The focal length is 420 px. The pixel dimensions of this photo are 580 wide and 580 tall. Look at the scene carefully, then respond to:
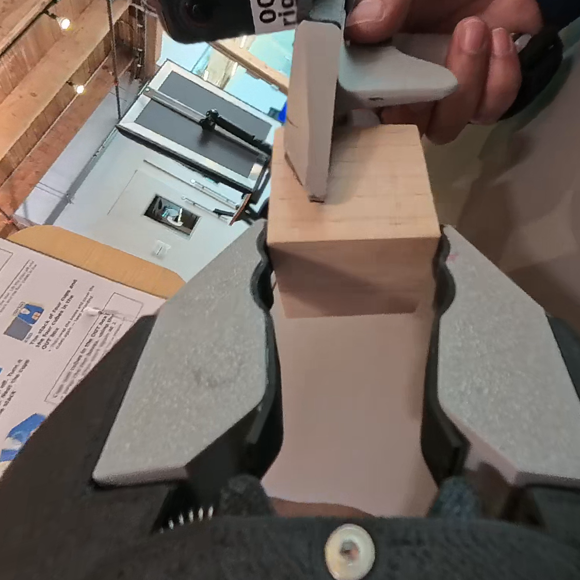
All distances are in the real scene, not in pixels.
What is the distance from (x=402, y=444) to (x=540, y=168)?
5.56 inches

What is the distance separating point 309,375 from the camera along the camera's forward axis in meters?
0.330

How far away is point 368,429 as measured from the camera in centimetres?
21.7

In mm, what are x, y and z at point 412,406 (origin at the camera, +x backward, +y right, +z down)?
(-189, 58, 53)

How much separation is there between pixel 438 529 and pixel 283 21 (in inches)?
10.03

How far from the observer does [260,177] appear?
100.1 cm

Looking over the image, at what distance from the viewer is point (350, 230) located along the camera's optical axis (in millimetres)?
117

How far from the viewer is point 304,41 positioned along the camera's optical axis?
133mm

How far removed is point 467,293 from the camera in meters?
0.094

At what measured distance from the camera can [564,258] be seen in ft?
0.457

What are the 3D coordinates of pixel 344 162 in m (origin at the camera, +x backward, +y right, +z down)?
(-0.129, 0.019, -0.041)

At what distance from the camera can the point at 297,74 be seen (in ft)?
0.440

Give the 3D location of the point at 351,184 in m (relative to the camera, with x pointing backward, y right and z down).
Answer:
(-0.125, 0.020, -0.033)

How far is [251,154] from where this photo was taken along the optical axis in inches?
40.19
